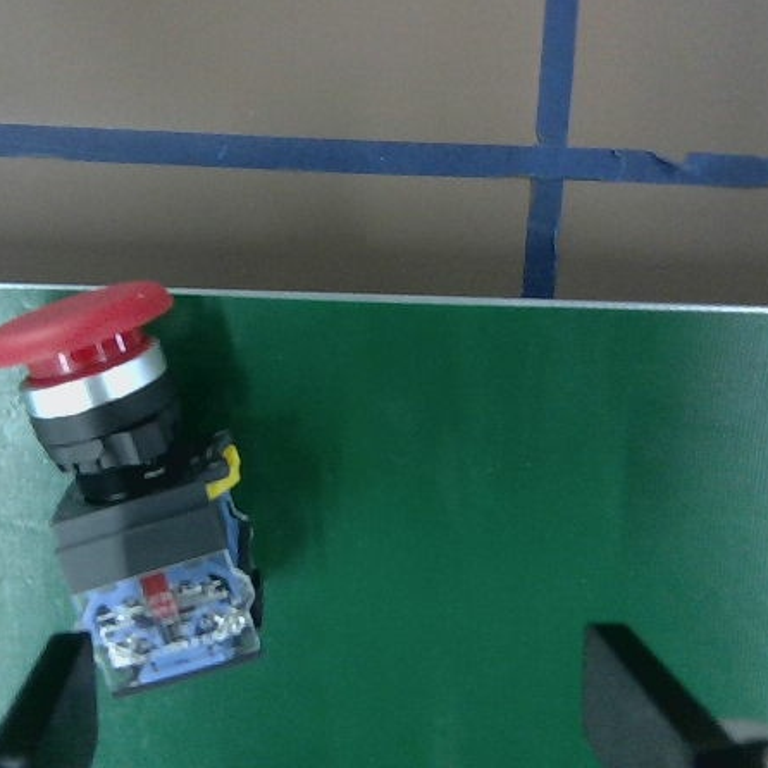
Q: How far to the side of the end effector does the red cap at pixel <85, 333> lie?
1. 5 cm to the right
2. 5 cm to the left
A: 2
Q: on the wrist cam picture how far up or down is the red cap at pixel <85, 333> from where the fingers aim
1. 6 cm up
2. 6 cm down
A: 1
